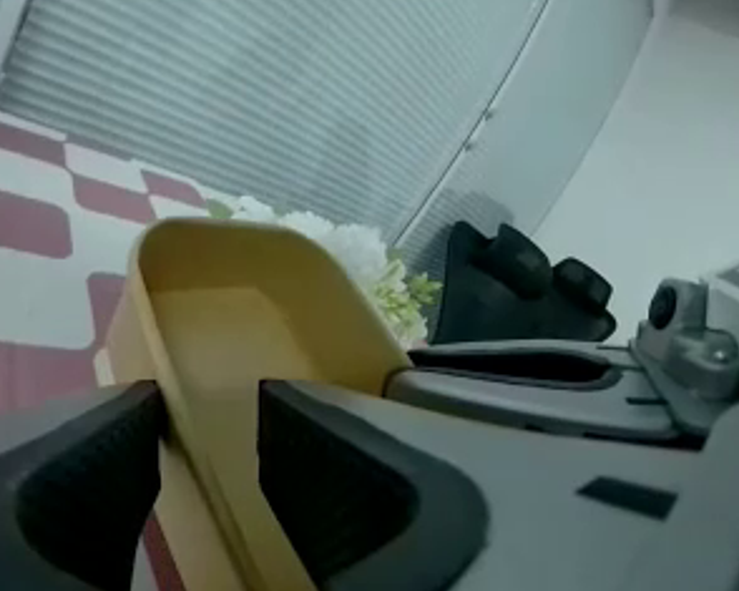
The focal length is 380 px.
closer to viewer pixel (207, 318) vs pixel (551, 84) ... pixel (207, 318)
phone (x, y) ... Phone not found.
